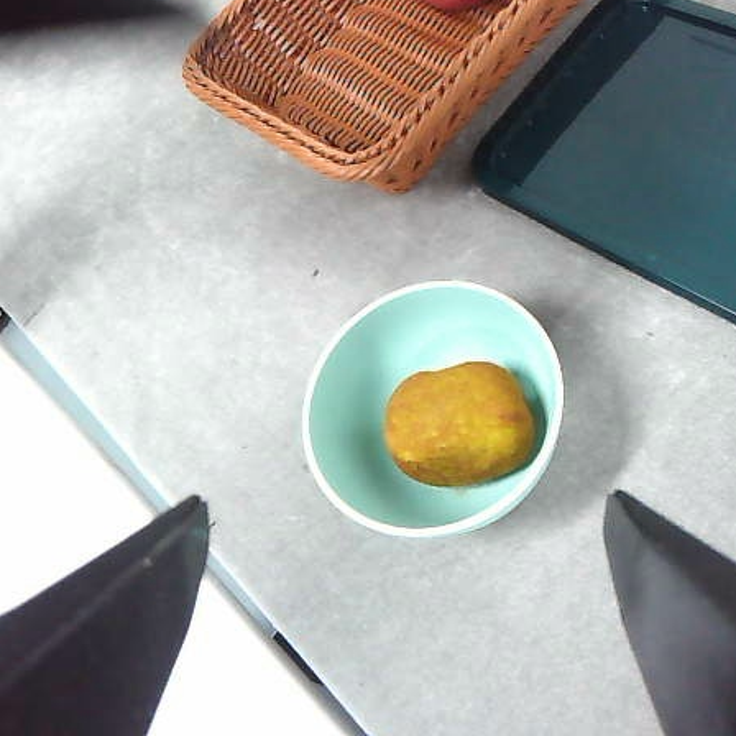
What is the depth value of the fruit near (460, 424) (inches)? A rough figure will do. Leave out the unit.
13
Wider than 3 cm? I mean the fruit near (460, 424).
Yes.
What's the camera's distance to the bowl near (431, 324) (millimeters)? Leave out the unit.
378
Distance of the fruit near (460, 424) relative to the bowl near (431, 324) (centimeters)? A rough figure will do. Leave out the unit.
7
